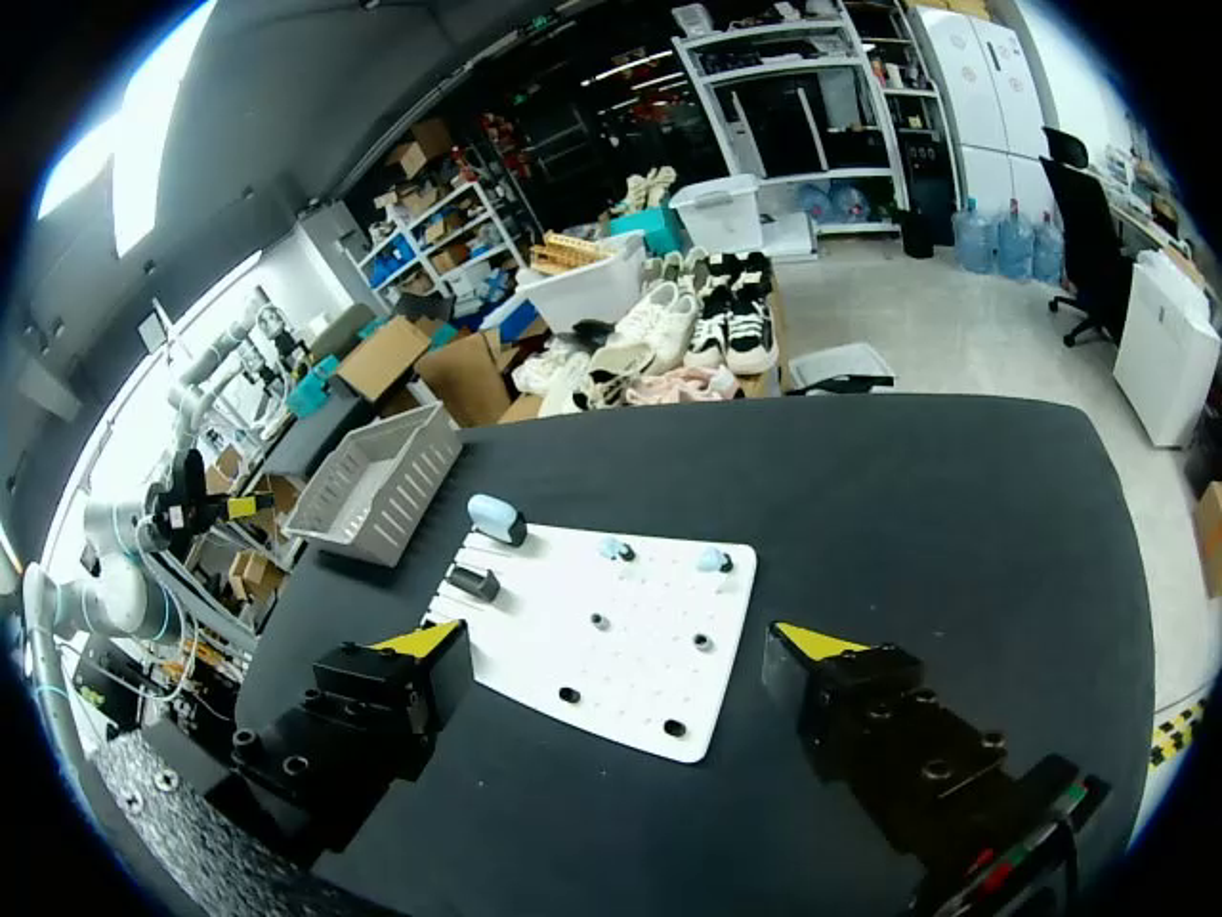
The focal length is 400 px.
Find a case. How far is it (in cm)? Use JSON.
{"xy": [493, 518], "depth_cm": 34.3}
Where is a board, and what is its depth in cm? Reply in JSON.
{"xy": [611, 652], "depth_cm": 26.9}
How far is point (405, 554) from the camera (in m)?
0.463
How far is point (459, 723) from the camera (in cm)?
27.8
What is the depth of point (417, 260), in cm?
335.1
